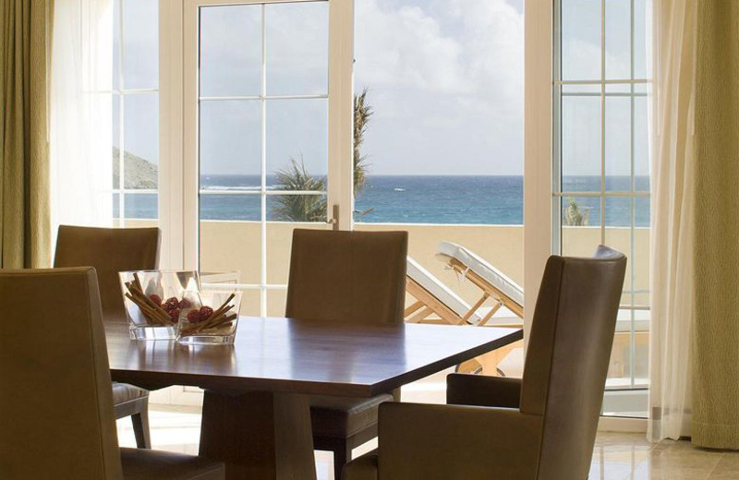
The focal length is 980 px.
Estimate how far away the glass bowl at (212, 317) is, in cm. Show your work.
Edge pixels: (179, 317), (239, 317)
Actual size ≈ 16.4 cm
Size in pixels = 239 − 179 = 60 px
Depth = focal length × actual size ÷ size in pixels = 980 × 16.4 ÷ 60 = 267.9 cm
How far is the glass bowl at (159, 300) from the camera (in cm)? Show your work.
Edge pixels: (124, 304), (201, 304)
Actual size ≈ 21.9 cm
Size in pixels = 201 − 124 = 77 px
Depth = focal length × actual size ÷ size in pixels = 980 × 21.9 ÷ 77 = 278.7 cm
